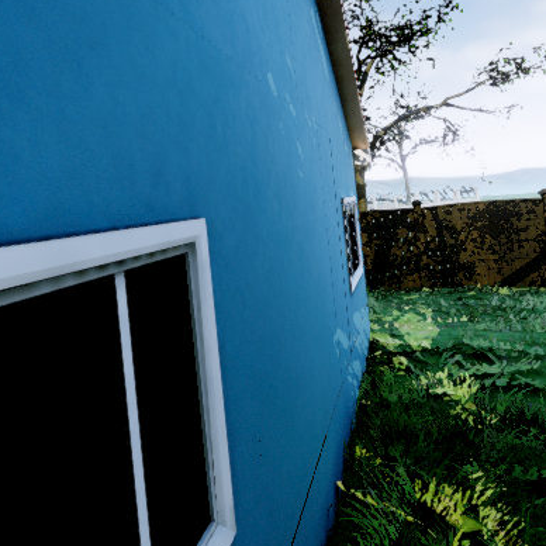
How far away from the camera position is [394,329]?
32.9 ft

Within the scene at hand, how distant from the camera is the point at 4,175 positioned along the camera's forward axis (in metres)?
0.94

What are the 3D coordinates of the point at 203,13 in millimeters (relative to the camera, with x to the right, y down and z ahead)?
(-346, -1310, 2077)

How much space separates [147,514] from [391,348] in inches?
318

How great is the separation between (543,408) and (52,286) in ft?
22.1

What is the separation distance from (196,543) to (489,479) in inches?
155

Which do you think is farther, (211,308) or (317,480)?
(317,480)

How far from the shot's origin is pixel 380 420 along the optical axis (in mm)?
6430

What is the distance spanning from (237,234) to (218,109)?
675mm

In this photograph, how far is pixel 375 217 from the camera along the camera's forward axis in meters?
13.9

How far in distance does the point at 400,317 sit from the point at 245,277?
9.19m

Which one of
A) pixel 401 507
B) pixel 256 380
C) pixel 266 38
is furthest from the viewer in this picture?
pixel 401 507

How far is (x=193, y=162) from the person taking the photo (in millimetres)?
1927

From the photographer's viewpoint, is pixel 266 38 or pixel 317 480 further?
pixel 317 480

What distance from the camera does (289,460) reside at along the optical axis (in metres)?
3.21

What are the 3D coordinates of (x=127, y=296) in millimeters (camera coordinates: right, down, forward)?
(-487, 72, 1467)

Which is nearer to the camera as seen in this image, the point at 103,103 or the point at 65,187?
the point at 65,187

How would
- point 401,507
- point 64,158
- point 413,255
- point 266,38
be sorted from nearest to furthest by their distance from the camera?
point 64,158, point 266,38, point 401,507, point 413,255

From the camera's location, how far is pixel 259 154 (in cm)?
291

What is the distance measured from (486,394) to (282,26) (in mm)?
5596

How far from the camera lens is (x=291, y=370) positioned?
11.2ft

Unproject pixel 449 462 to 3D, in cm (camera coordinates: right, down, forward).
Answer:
(175, 188, 533)

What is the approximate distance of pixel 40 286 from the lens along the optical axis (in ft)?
3.50
